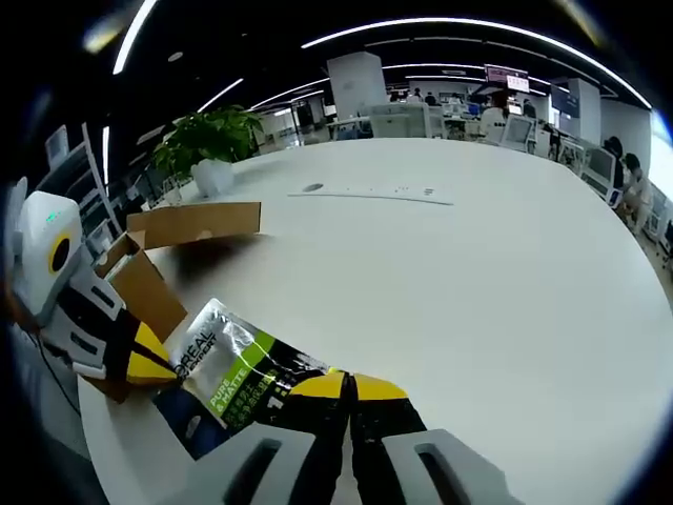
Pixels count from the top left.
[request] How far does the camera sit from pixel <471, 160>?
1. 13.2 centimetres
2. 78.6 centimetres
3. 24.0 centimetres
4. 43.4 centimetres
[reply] 4.
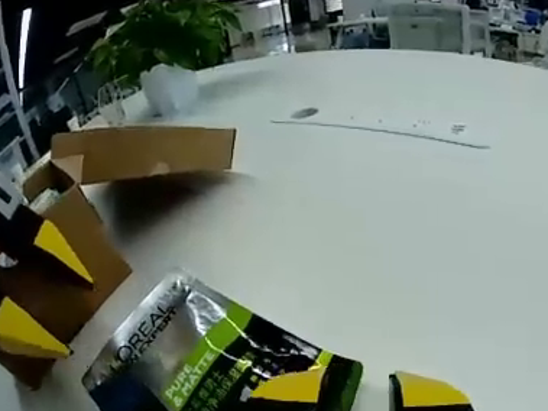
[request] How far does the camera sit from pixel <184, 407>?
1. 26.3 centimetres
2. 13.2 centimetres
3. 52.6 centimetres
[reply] 2.
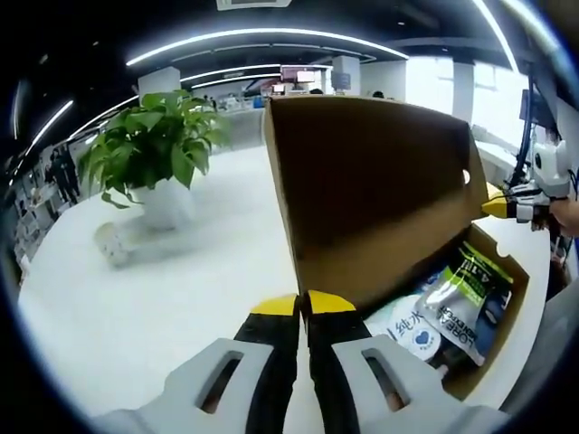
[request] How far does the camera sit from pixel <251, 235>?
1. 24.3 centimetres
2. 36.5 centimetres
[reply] 2.
